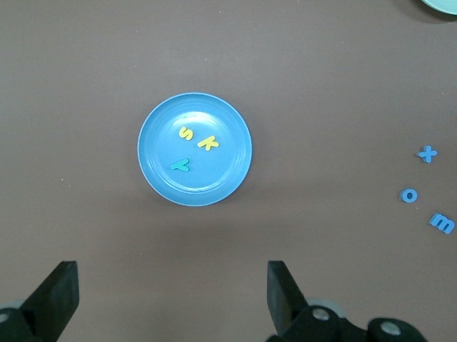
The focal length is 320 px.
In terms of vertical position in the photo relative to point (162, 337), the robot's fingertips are further up.
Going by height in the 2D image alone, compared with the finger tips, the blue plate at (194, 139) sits higher.
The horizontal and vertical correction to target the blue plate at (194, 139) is 10 mm to the right and 39 mm up.
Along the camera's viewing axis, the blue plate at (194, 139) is 570 mm out.
